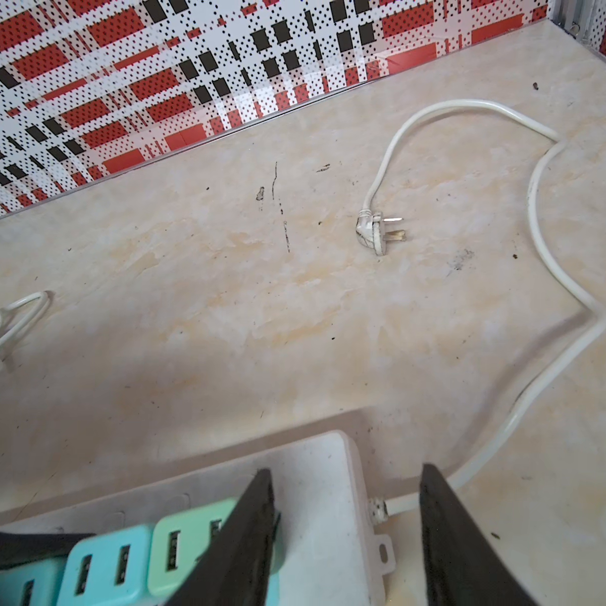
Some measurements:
Projected onto the approach axis, the distance from the fingertips to the white power strip seen at (333, 569) comes to 2.6 cm.
Relative to the jaws, the side-to-side position of the white power strip seen at (333, 569) is 0.3 cm left.
In end-effector coordinates, the vertical delta from the gripper's pointing axis to the white power strip seen at (333, 569) is 8.9 cm down.
